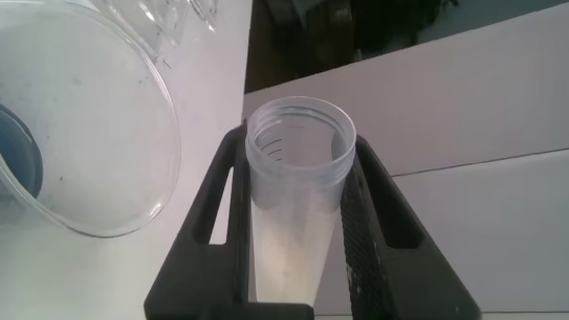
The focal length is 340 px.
<question>Which is more close to camera, the tube @ [293, 197] or point [416, 163]?</question>
<answer>the tube @ [293, 197]</answer>
<question>So how far away from us is point [557, 178] in this picture, in centimeters?</question>
<answer>roughly 89.4 centimetres</answer>
<question>Estimate the camera's range to point [459, 118]. Answer in centimeters.</question>
<answer>roughly 101.4 centimetres</answer>
<question>Estimate depth: point [379, 256]. Answer in centimeters.</question>
<answer>roughly 7.8 centimetres</answer>
<question>Depth reading at point [193, 314], in centimeters?</question>
<answer>roughly 6.4 centimetres</answer>
<question>Of point [391, 277] and point [428, 22], which one is farther from the camera?</question>
<answer>point [428, 22]</answer>
